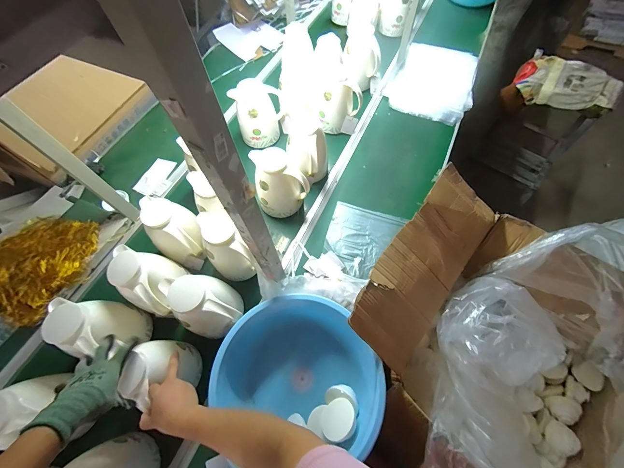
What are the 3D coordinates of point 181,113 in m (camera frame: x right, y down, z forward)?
(-0.113, -0.105, 0.234)

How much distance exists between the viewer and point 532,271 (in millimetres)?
772

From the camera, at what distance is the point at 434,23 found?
170.1cm

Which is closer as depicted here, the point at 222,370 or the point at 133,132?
the point at 222,370

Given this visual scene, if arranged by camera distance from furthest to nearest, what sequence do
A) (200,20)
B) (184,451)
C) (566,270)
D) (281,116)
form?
(200,20) → (281,116) → (566,270) → (184,451)

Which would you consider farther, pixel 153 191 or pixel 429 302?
pixel 153 191

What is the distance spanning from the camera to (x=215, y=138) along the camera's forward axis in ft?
0.90

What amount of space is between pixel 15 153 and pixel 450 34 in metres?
2.28

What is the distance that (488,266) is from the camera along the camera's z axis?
2.546 ft

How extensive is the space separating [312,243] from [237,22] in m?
1.35

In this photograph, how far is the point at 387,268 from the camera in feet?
2.12

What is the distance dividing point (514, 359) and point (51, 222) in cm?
133.7

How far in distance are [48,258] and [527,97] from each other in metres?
2.11

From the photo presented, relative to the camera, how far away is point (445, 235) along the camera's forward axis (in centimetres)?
70.6

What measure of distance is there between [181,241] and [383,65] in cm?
135.2

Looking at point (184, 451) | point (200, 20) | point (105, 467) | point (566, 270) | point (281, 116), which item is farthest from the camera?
point (200, 20)

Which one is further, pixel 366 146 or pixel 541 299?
pixel 366 146

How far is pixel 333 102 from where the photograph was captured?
3.224 feet

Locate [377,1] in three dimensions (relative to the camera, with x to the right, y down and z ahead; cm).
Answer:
(32.0, -113.4, 131.5)

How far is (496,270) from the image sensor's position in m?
0.76

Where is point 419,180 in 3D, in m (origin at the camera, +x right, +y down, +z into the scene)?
(0.385, -0.192, 0.960)

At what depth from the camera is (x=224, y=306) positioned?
63.8cm

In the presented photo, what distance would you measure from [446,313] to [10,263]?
4.156 feet
